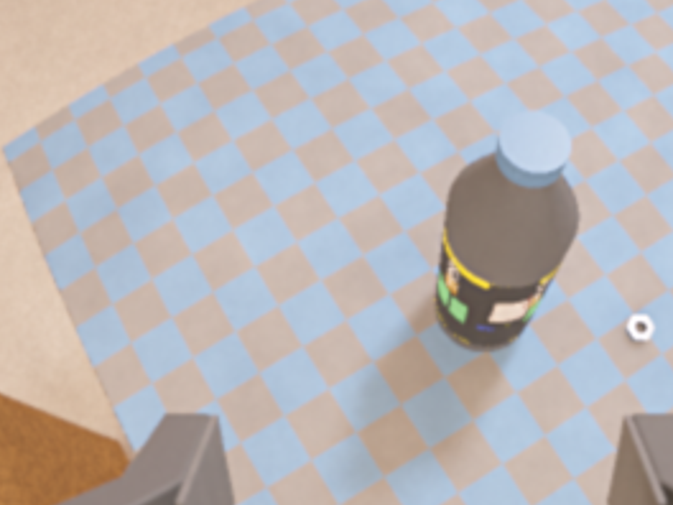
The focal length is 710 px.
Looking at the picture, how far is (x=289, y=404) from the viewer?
0.46 m

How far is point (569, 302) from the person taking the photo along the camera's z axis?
0.47 metres

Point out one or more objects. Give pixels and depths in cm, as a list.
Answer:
- nut [646,325]: 45.1 cm
- bottle [506,233]: 31.3 cm

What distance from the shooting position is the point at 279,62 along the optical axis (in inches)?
22.40

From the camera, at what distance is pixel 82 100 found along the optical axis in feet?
1.89

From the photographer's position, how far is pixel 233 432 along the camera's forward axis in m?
0.46

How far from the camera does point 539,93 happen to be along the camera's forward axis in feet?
1.76

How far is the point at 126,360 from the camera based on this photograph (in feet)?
1.58
